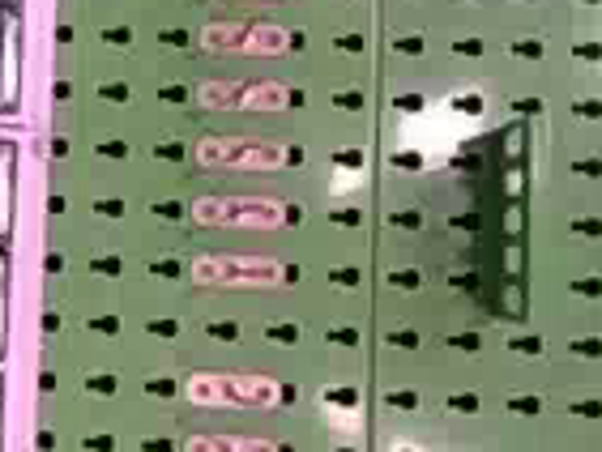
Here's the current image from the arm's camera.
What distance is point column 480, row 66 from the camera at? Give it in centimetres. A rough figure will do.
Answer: Its depth is about 83 centimetres.
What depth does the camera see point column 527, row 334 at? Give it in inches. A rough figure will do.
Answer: It's 33 inches away.
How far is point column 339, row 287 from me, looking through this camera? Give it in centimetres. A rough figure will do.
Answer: Maybe 80 centimetres.
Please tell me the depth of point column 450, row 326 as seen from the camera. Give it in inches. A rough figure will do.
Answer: Its depth is about 32 inches.
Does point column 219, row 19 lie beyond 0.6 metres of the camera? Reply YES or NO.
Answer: YES.
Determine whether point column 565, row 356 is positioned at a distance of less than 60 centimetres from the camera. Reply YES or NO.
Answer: NO.
